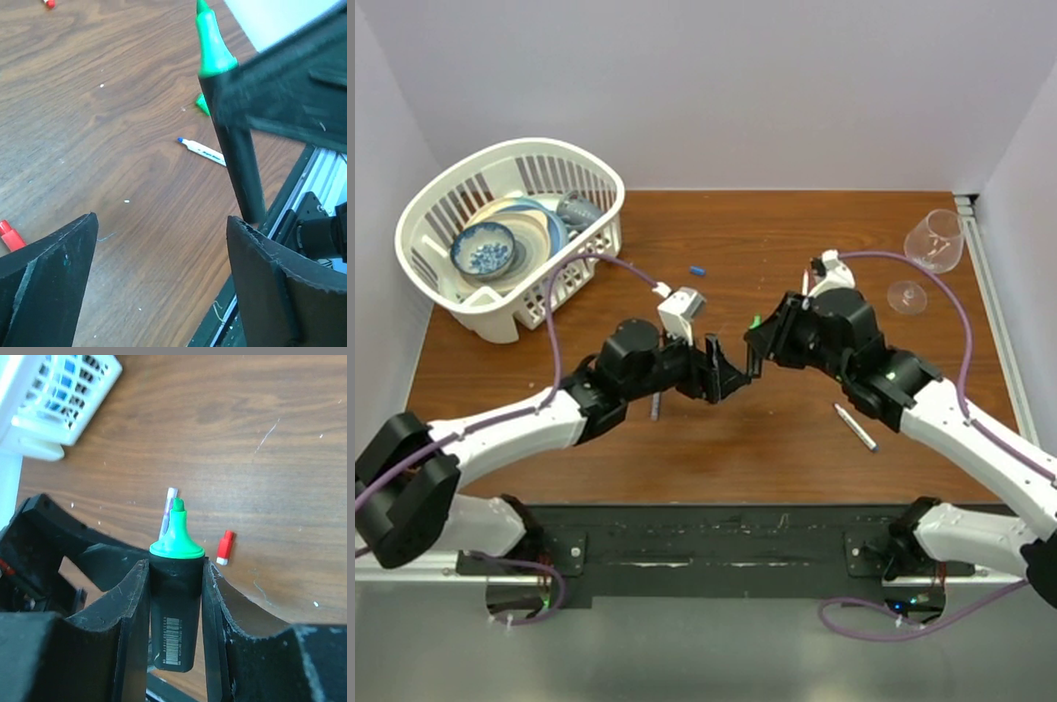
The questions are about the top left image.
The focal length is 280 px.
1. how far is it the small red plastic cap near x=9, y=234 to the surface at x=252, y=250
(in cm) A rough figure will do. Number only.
21
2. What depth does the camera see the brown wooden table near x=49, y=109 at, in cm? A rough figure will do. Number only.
29
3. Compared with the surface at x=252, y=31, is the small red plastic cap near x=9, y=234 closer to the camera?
yes
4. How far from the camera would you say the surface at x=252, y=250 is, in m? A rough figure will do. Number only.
0.10
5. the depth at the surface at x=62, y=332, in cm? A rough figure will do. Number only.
10
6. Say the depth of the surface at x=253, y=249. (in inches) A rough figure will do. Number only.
4
